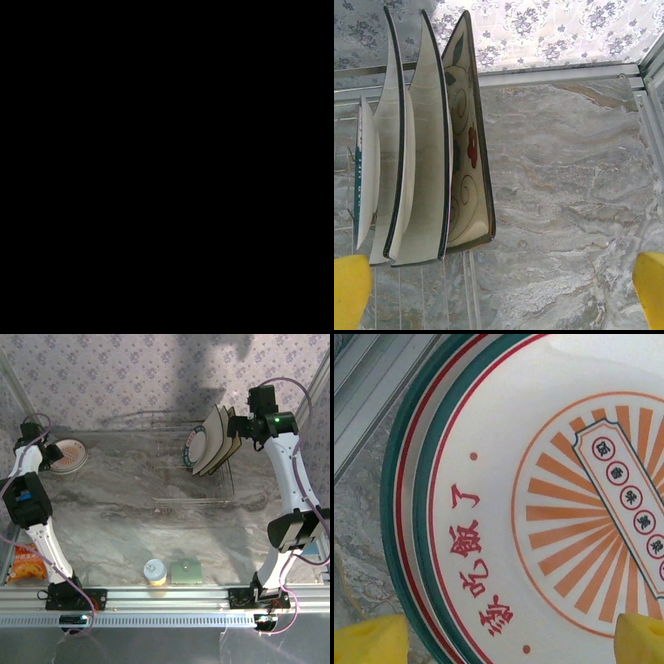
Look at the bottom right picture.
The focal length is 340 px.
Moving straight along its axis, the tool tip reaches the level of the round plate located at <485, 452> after 0.068 meters.
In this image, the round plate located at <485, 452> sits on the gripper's left.
